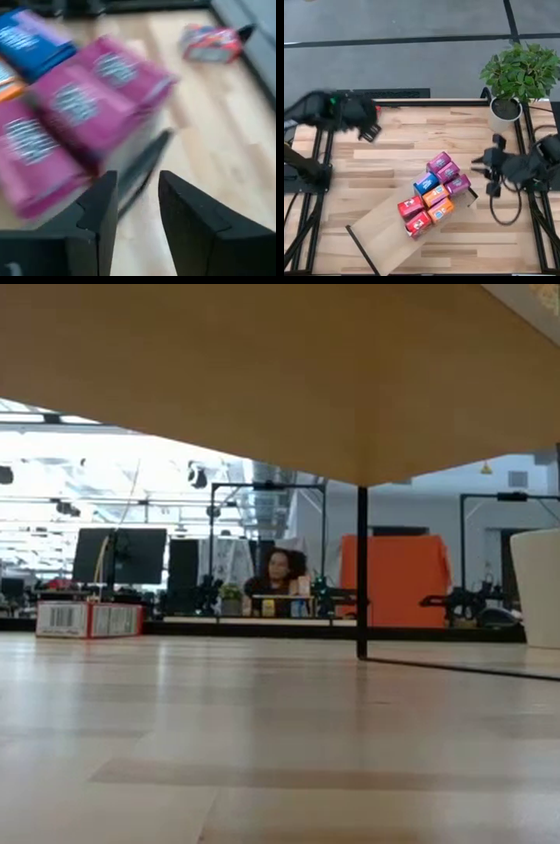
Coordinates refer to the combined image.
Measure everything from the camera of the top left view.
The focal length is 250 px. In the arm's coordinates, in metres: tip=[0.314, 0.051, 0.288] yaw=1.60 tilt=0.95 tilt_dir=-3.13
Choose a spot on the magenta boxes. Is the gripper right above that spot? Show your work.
Magenta boxes: pixel (75, 108)
Where the gripper would land: (117, 267)
Offset right in the image: about -0.037 m
Offset up in the image: about 0.061 m
Image right, in the arm's axes = (cos(yaw), sin(yaw)) = (cos(1.60), sin(1.60)) = (-0.029, 1.000)
Image up, in the arm's axes = (-sin(yaw), cos(yaw)) = (-1.000, -0.029)
Move = offset right * image right + offset up * image up = -0.037 * (-0.029, 1.000) + 0.061 * (-1.000, -0.029) = (-0.060, -0.039) m
Target = tip + move = (0.314, 0.051) + (-0.060, -0.039) = (0.254, 0.012) m
Distance to move = sqrt((-0.060)^2 + (-0.039)^2) = 0.072 m
Lined up (within 0.02 m)? 0.072 >= 0.02, so no
